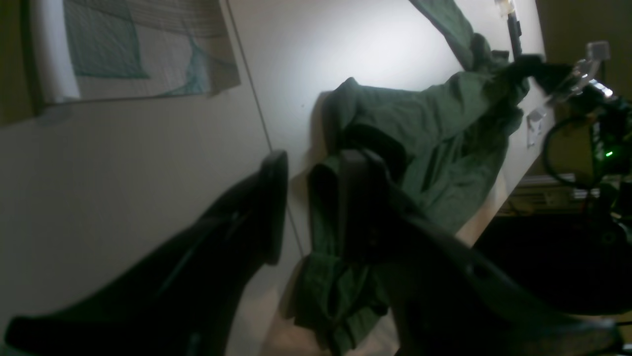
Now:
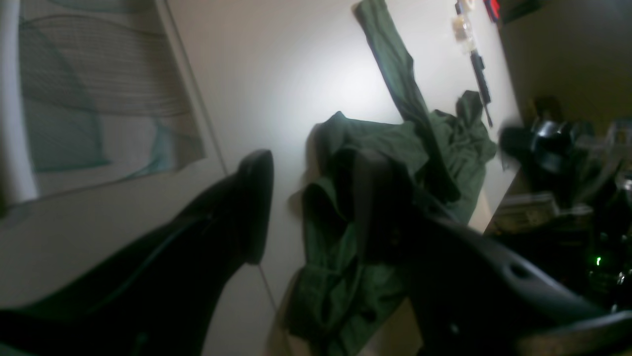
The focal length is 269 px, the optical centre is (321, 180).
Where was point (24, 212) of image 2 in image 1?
[64, 111]
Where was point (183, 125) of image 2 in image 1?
[218, 49]
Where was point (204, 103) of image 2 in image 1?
[238, 29]
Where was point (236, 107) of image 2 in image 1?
[270, 38]
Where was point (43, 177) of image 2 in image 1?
[84, 81]
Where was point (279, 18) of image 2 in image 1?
out of view
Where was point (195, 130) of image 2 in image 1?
[230, 56]
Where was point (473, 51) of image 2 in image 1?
[511, 14]
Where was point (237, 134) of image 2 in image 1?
[270, 67]
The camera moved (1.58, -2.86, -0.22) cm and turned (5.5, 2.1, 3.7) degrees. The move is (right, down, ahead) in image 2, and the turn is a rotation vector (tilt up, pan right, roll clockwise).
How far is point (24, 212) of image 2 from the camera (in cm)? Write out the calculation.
Match in image 1: (64, 111)
Lens distortion: too large to triangulate
Estimated depth ≈ 13.3 cm
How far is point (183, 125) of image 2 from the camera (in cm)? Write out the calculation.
Match in image 1: (218, 49)
Lens distortion: small
Corrected for the turn = (218, 49) rotated by (-5.5, -2.1, -3.7) degrees = (204, 85)
Parallax in y = 85 − 125 = -40 px
Pixels from centre = 85 − 180 = -95 px
Depth = (focal length × move down − pixels from centre × move ahead) ÷ parallax = (269 × (-2.86) − (-95) × (-0.22)) ÷ (-40) = (-769.34 − 20.9) ÷ (-40) = -790.24 ÷ (-40) = 19.8 cm
